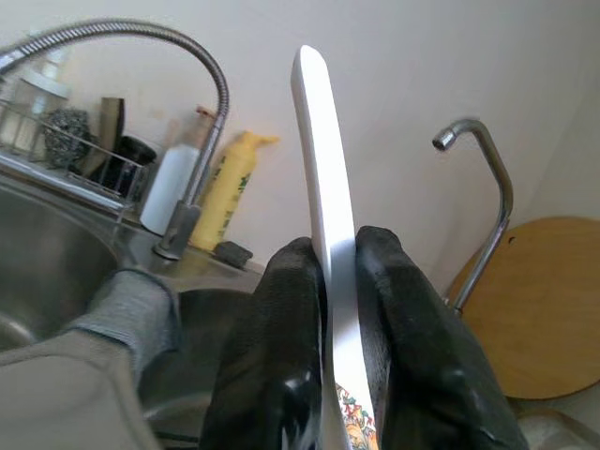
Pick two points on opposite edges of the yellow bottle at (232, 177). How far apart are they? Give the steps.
Real size ≈ 19.0 cm
Opposite edges: (194, 246), (257, 135)
Size in pixels = √((257 − 194)² + (246 − 135)²) = 128 px
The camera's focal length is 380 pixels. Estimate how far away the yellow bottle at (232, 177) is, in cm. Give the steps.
Distance = focal length × real size / size in pixels = 380 × 19.0 / 128 = 56.4 cm
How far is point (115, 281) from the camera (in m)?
0.36
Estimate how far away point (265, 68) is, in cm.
57.7
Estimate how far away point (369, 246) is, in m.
0.09
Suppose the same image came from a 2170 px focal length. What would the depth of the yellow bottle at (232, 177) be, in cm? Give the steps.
Distance = focal length × real size / size in pixels = 2170 × 19.0 / 128 = 322.1 cm
